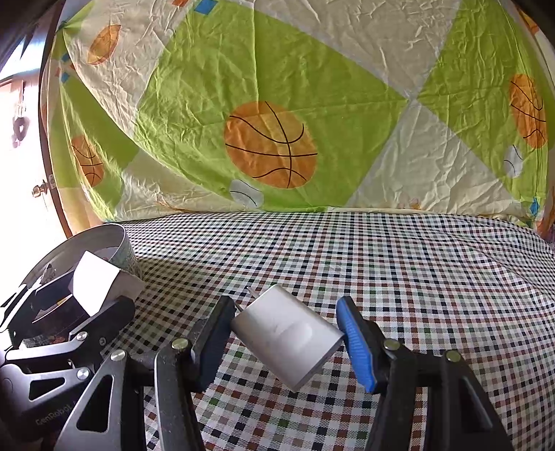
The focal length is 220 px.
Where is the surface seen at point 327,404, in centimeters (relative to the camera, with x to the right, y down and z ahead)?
(3.5, 12.4, 11.5)

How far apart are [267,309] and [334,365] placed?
0.299 ft

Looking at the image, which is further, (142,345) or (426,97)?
(426,97)

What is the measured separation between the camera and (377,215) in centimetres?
37.1

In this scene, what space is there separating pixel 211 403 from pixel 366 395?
0.380 ft

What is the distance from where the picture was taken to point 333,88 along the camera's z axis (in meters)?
0.285

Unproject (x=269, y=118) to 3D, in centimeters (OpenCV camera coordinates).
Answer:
(-1.4, -17.2, 32.8)

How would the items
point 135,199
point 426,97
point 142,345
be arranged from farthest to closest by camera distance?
point 135,199, point 426,97, point 142,345

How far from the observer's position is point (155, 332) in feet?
0.610

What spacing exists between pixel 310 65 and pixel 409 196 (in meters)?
0.277

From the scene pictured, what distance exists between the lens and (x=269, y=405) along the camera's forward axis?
11.9 centimetres

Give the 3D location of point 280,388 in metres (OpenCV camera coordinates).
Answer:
(0.002, 0.120, 0.132)

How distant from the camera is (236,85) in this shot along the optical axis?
1.002 feet

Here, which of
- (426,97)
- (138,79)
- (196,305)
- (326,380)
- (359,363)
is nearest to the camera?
(359,363)

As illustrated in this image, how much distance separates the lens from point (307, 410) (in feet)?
0.370

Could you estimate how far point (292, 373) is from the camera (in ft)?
0.261

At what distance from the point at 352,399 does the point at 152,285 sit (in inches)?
10.57

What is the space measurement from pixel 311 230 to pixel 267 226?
0.074 meters

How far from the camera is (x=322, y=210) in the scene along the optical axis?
406mm

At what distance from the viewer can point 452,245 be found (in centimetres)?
25.5

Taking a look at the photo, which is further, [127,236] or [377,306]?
[127,236]

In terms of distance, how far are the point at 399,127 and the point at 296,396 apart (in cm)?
37.3

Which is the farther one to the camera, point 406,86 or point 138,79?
point 138,79
